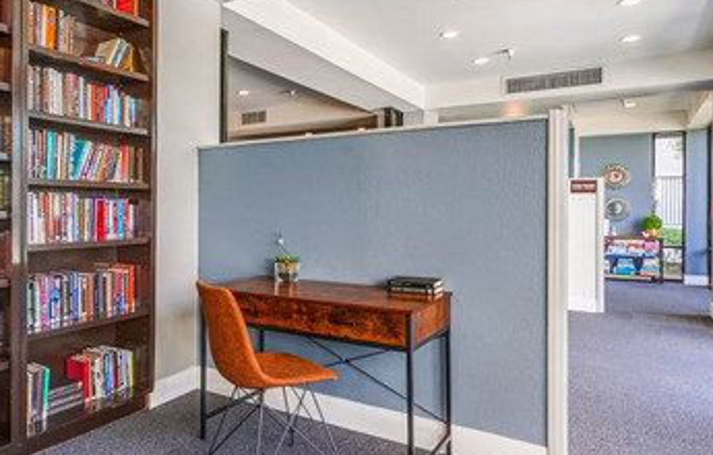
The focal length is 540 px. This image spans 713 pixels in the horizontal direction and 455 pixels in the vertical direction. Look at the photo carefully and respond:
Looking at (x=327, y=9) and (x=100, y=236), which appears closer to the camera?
(x=100, y=236)

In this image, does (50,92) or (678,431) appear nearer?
(50,92)

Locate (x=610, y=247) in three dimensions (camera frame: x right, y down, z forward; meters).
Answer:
(4.28, 0.33, 10.67)

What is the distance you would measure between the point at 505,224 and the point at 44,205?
7.09 feet

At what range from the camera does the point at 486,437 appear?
264 centimetres

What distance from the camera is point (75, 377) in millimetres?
2658

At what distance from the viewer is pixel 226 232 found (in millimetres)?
3266

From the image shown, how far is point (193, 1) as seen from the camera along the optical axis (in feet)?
10.8

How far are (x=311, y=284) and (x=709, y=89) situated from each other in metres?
6.15

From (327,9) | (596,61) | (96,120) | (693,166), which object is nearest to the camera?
(96,120)

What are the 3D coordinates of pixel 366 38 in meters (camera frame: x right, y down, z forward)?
(0.04, -1.87, 5.43)

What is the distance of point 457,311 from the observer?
2.69 metres

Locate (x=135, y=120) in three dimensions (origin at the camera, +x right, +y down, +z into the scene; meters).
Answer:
(-1.28, -0.62, 2.90)

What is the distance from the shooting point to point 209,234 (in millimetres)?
3323

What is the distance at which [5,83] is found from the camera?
212cm

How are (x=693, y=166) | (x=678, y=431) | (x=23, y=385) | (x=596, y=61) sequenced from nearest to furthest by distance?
(x=23, y=385) < (x=678, y=431) < (x=596, y=61) < (x=693, y=166)

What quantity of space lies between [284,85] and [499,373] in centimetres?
504

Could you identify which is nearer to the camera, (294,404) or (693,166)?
(294,404)

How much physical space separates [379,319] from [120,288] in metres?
1.48

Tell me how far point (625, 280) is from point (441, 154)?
8953 mm

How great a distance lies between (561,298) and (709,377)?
256 cm

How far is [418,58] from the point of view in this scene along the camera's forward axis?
6.30 meters

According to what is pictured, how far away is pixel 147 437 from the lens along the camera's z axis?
2.59 metres
